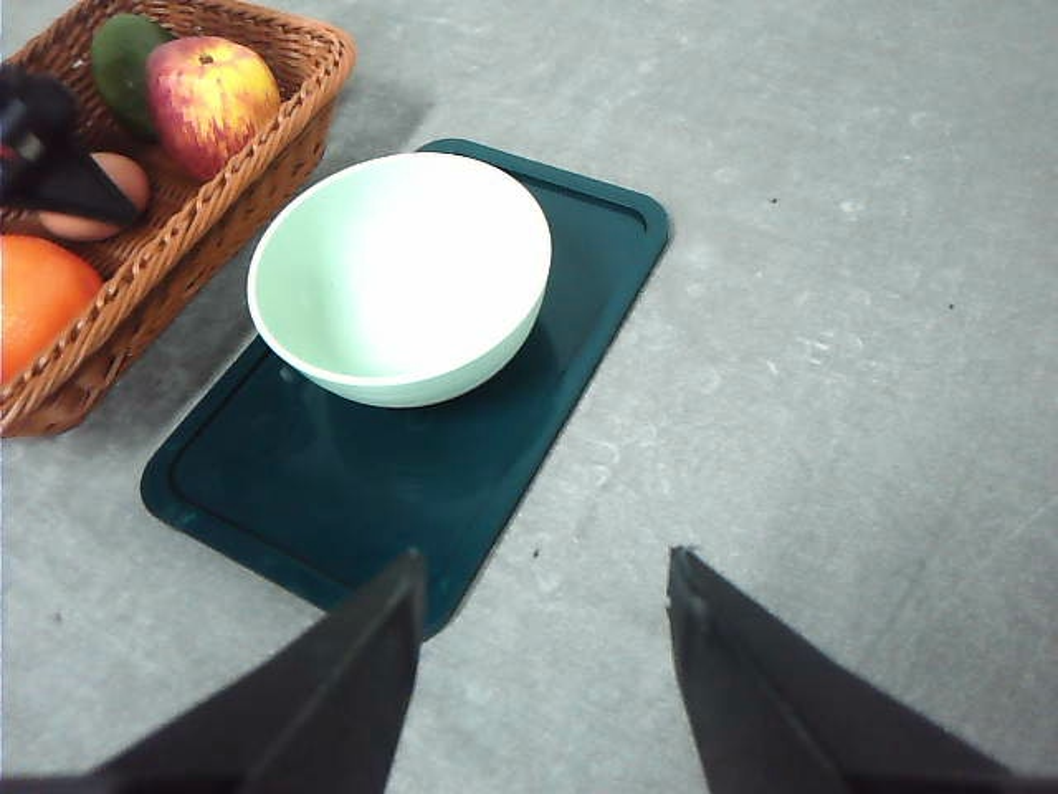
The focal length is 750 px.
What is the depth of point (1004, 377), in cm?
34.6
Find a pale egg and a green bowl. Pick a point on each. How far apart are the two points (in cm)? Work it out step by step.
Pale egg: pixel (124, 174), depth: about 39.9 cm
Green bowl: pixel (399, 273), depth: about 38.1 cm
Offset in the image plane: about 15.9 cm
Depth offset = 39.9 - 38.1 = 1.8 cm
Straight-line distance = sqrt(offset in the image plane^2 + depth offset^2) = sqrt(15.9^2 + 1.8^2) = 16.0 cm
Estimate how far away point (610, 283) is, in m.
0.389
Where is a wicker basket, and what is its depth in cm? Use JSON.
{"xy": [217, 217], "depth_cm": 36.2}
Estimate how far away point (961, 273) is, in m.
0.379
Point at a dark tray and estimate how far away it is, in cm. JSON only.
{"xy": [562, 381], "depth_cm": 35.8}
